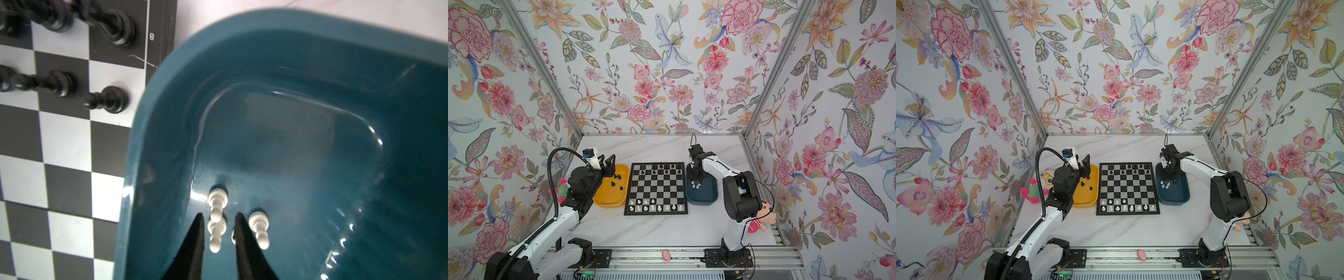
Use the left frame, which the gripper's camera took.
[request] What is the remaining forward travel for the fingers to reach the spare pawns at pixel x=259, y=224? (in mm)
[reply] 17 millimeters.
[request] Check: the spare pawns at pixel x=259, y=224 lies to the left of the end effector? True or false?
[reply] False.
